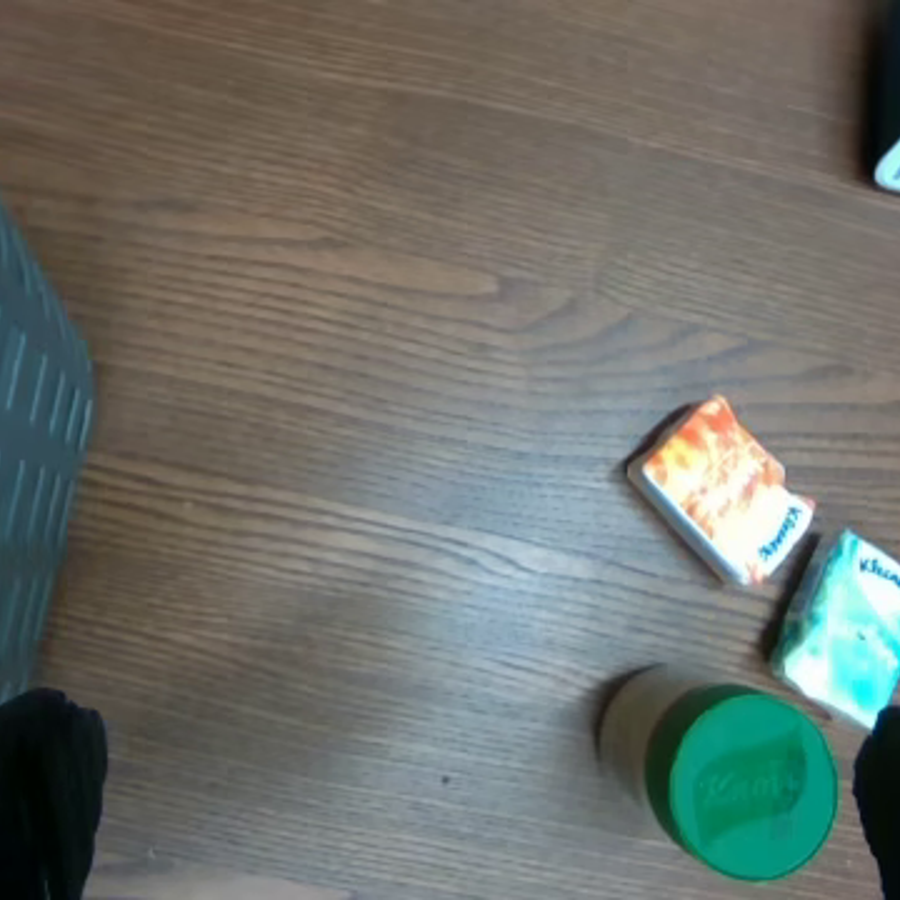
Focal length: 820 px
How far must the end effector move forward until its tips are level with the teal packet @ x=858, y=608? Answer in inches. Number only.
8.9
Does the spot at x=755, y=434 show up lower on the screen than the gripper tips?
no
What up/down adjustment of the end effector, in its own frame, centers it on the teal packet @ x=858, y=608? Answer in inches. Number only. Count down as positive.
6.0
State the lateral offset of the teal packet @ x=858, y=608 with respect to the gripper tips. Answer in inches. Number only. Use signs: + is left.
-6.9
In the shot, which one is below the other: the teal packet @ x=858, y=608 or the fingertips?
the fingertips
